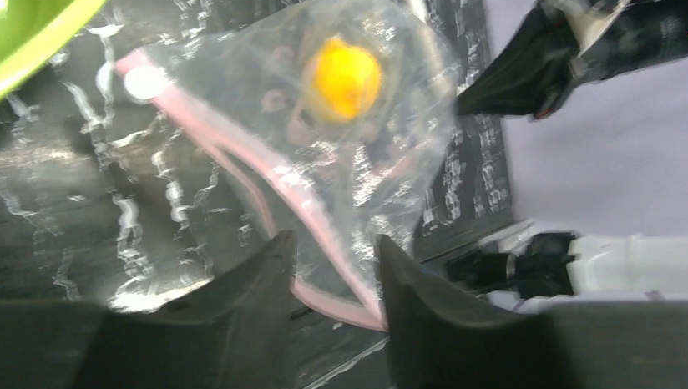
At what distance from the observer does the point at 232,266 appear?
287 millimetres

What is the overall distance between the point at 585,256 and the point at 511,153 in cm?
36.3

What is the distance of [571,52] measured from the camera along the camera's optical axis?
0.29 metres

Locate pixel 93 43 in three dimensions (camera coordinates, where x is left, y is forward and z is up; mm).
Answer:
(164, 232, 99)

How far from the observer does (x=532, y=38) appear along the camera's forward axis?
0.32m

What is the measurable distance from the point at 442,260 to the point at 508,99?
254 millimetres

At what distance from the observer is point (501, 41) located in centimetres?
79.6

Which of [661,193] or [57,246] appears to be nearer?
[57,246]

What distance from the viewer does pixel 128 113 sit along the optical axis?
0.796 ft

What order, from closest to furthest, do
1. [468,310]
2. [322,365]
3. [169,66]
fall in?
[468,310]
[169,66]
[322,365]

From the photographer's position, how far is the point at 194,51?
281mm

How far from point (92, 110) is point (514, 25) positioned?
82.3cm

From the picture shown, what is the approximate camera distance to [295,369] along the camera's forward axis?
321 millimetres

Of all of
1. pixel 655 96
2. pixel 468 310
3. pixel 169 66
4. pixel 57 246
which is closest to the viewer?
pixel 468 310

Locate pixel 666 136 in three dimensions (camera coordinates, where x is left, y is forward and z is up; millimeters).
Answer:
(-561, 628, 101)

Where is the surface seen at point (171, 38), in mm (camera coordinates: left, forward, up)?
(130, 270, 118)

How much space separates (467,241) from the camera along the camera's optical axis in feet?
1.94

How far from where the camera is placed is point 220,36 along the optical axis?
30.0 centimetres

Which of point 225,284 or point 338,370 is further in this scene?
point 338,370

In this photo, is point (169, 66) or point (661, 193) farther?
point (661, 193)

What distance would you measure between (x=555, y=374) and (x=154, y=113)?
282 millimetres

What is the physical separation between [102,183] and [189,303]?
19.6 centimetres

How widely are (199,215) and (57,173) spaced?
9.1cm
